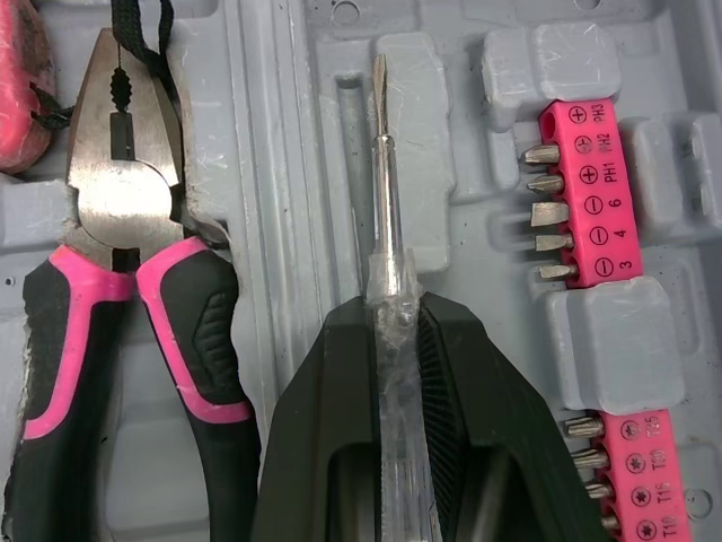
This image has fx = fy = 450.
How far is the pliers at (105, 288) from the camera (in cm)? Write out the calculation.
Physical size: about 4.7 cm
Opposite edges: (24, 282), (236, 300)
Apparent size = sqrt((236 - 24)^2 + (300 - 282)^2) = 213 px
Depth = focal length * physical size / apparent size = 450 * 4.7 / 213 = 9.9 cm
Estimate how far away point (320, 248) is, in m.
0.104
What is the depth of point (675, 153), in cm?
11.2
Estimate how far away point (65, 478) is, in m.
0.096
